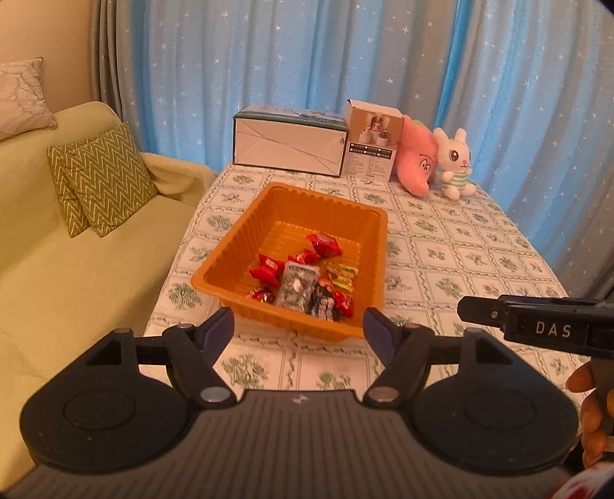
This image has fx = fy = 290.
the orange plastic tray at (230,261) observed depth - 36.8 centimetres
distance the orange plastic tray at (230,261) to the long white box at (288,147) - 38.8 centimetres
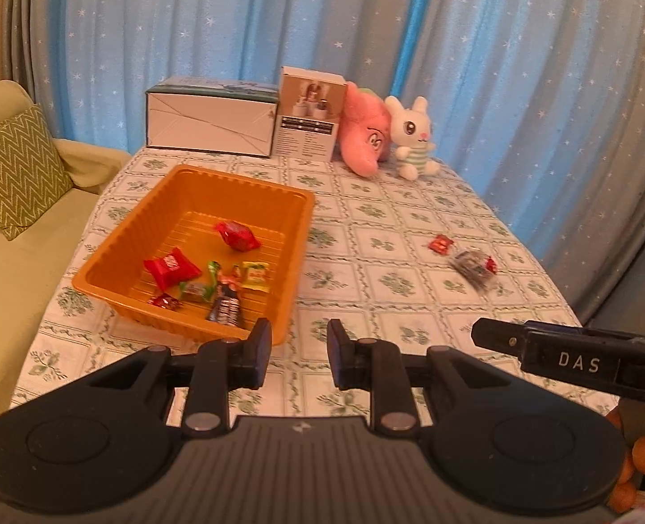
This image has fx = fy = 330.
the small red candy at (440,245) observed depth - 53.7 centimetres
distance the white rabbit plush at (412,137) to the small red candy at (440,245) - 27.5 centimetres
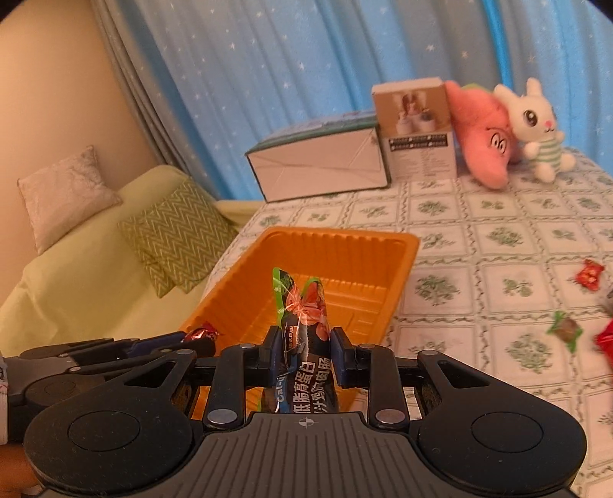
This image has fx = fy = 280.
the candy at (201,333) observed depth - 20.8 centimetres
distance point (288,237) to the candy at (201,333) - 20.4 centimetres
